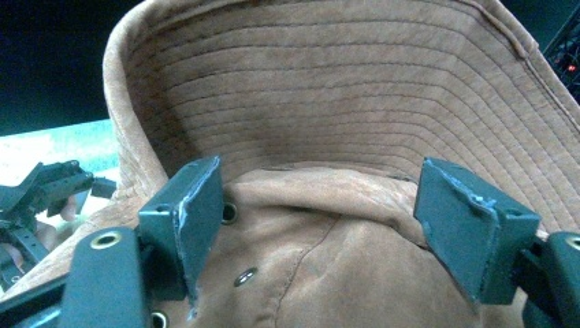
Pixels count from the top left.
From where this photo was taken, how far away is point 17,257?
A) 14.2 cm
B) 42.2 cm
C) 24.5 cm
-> C
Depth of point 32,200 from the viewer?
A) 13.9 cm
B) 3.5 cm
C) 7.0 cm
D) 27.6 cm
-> D
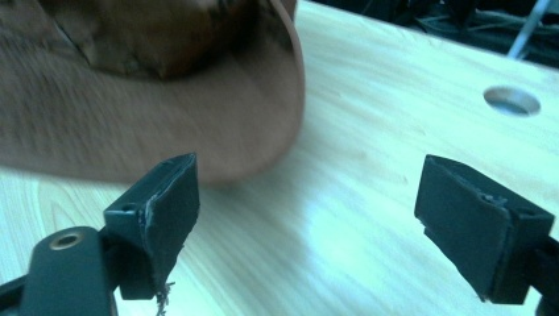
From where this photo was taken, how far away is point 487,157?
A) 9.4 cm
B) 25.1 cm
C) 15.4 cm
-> B
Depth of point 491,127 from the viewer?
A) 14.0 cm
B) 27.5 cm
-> B
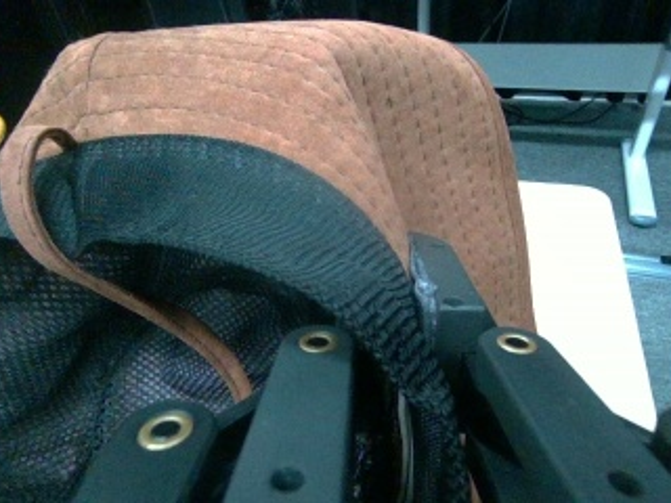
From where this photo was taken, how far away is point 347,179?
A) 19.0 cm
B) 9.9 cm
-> B
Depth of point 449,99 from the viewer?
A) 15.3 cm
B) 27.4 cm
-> A
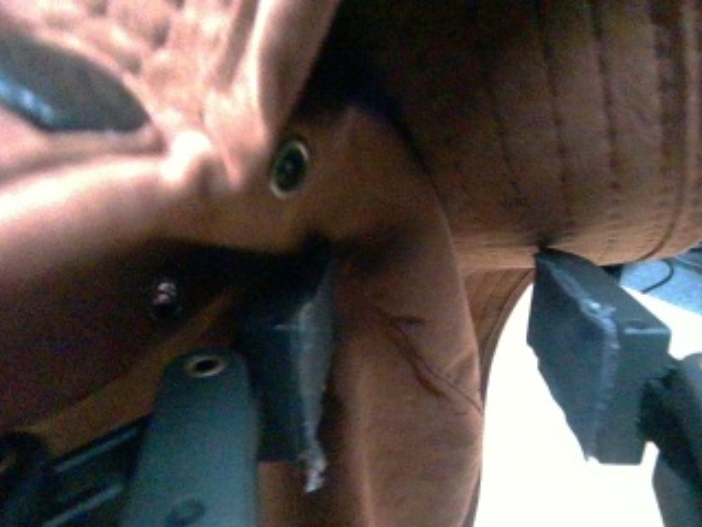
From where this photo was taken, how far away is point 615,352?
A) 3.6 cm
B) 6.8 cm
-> B
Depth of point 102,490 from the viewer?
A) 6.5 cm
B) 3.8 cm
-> A
